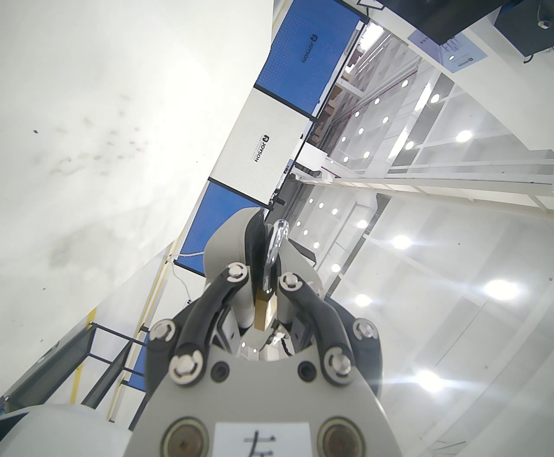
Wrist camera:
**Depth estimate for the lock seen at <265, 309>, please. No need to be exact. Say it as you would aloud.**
twelve centimetres

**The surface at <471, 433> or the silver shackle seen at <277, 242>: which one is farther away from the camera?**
the surface at <471, 433>

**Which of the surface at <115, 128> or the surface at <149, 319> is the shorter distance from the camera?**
the surface at <115, 128>

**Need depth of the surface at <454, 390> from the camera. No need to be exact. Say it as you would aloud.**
three hundred thirty centimetres

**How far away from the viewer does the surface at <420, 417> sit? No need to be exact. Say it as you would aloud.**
three hundred fifty-six centimetres

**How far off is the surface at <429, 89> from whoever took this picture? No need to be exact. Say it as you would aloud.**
four hundred sixty-nine centimetres

